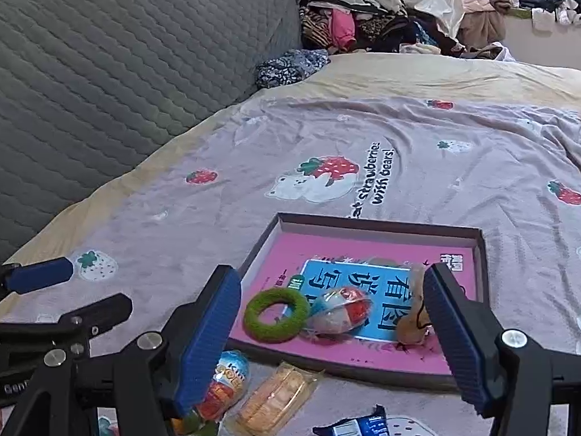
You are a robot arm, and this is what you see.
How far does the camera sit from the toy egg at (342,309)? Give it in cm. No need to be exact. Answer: approximately 34 cm
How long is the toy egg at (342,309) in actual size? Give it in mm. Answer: approximately 69 mm
